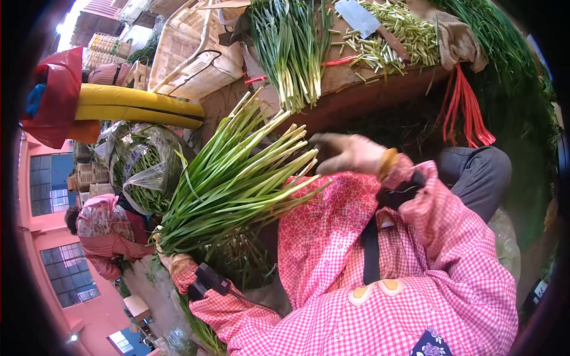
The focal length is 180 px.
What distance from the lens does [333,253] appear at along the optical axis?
279 mm

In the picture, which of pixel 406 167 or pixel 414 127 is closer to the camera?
pixel 406 167

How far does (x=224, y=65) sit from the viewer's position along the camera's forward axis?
0.67 metres

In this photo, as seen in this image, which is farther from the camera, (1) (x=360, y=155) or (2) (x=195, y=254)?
(2) (x=195, y=254)

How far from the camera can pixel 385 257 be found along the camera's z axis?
0.27 meters

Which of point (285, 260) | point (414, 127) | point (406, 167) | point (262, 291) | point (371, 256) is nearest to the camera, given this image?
point (406, 167)

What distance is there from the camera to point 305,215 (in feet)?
1.14

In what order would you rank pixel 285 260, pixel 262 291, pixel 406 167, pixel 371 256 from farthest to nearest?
pixel 262 291
pixel 285 260
pixel 371 256
pixel 406 167

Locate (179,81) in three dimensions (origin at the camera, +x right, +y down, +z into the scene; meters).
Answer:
(-0.520, -0.455, 0.648)

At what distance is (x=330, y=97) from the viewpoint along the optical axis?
0.43 m

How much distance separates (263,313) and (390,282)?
0.832 ft

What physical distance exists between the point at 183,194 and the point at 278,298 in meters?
0.35

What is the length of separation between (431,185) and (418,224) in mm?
59

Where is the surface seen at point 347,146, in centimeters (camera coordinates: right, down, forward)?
(8.9, -5.1, 27.7)

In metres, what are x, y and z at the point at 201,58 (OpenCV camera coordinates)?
(-0.360, -0.482, 0.552)

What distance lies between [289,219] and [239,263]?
221mm

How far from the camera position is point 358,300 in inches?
7.05

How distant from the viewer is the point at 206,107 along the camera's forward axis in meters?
0.95

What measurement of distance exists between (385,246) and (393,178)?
12.8 centimetres

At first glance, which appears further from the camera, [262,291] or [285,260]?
[262,291]

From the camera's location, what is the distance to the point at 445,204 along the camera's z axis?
0.20m

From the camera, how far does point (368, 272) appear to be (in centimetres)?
25.8

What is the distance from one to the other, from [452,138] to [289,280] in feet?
1.97
